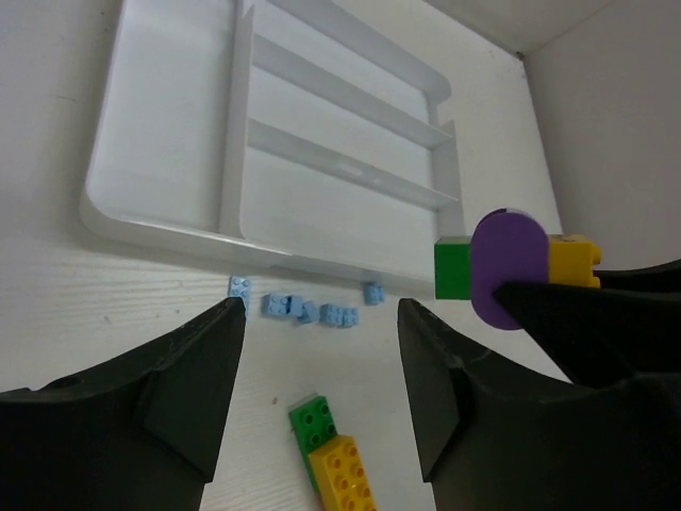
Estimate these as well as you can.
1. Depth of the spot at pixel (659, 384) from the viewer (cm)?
I'd estimate 3.5 cm.
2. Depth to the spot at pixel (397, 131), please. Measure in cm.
Around 46.7 cm.
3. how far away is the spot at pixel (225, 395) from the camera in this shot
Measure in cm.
The spot at pixel (225, 395) sits about 12.4 cm away.
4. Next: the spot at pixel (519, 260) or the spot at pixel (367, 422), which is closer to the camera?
The nearer one is the spot at pixel (519, 260).
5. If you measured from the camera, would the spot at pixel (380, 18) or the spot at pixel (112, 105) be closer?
The spot at pixel (112, 105), by the look of it.
